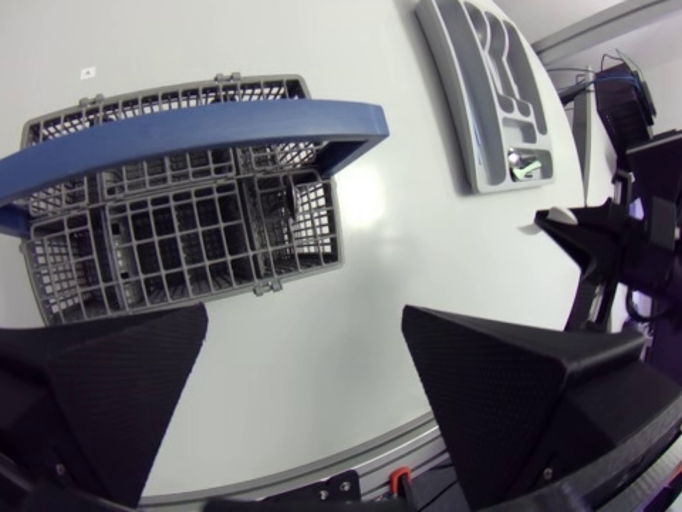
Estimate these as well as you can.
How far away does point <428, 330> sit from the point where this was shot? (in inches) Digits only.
3.7
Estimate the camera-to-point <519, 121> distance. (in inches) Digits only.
18.9
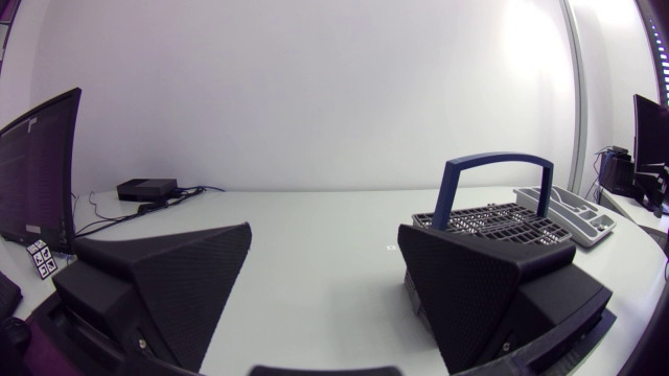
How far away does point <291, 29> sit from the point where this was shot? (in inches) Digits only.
27.2
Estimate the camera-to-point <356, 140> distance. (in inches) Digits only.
30.9
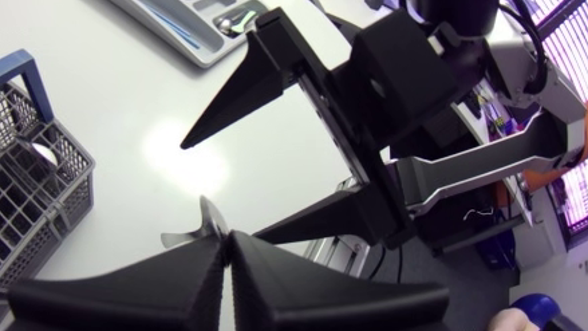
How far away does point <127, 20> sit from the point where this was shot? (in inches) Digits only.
17.6
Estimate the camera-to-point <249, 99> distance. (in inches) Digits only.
7.0
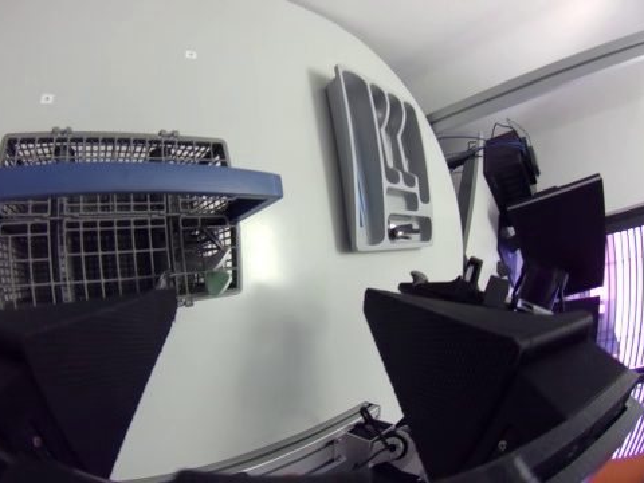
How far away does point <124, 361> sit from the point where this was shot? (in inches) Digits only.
2.5
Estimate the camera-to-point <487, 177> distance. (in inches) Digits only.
47.7
